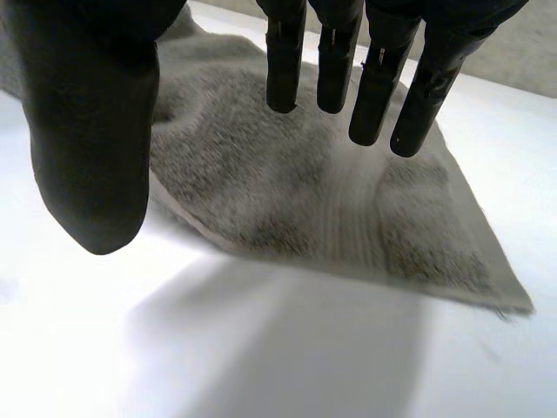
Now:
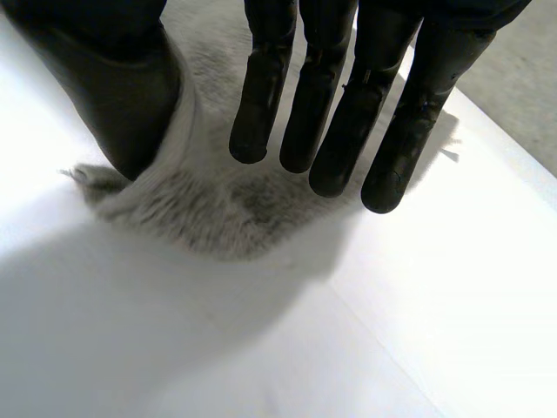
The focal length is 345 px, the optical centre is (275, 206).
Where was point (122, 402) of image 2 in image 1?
[391, 371]
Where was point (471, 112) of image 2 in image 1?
[509, 95]
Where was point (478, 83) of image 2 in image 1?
[503, 68]
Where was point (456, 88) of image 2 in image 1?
[484, 80]
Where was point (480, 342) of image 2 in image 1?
out of view
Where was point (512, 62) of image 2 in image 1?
[527, 38]
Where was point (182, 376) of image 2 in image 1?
[418, 347]
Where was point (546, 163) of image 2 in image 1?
out of view
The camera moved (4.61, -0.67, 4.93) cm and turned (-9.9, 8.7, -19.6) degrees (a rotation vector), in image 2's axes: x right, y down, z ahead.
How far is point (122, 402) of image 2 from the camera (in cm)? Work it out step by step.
In image 1: (391, 371)
Lens distortion: small
Without the rotation = (391, 371) rotated by (9.9, -8.7, 19.6) degrees = (284, 318)
Parallax in x = 284 - 122 = 162 px
Pixels from centre = 284 - 275 = 9 px
Depth = (focal length * move right - pixels from centre * move ahead) / parallax = (345 * 4.61 - 9 * 4.93) / 162 = (1590.45 - 44.37) / 162 = 1546.08 / 162 = 9.5 cm
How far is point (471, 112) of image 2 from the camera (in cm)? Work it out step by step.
In image 1: (509, 95)
Lens distortion: small
Without the rotation = (509, 95) rotated by (9.9, -8.7, 19.6) degrees = (480, 115)
Parallax in x = 480 - 471 = 9 px, too small to triangulate
Depth ~ 50.7 cm
